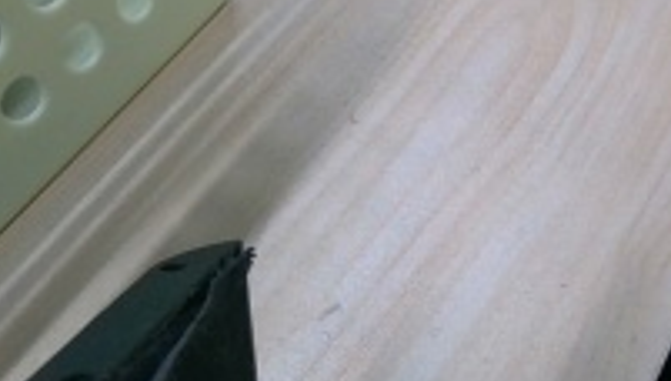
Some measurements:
- Distance of the surface at (x=355, y=118) from the lens? Measure in cm.
= 16.2
- nearer the camera? the surface at (x=532, y=78) or the surface at (x=645, y=292)
= surface at (x=645, y=292)
- Report the depth value at the surface at (x=669, y=178). Measure in cm.
= 14.4
- How far does the camera sit from the surface at (x=328, y=228)? Measure in cm.
= 14.7
- What's the range from the camera to the surface at (x=111, y=195)? Measure in cm.
= 15.8
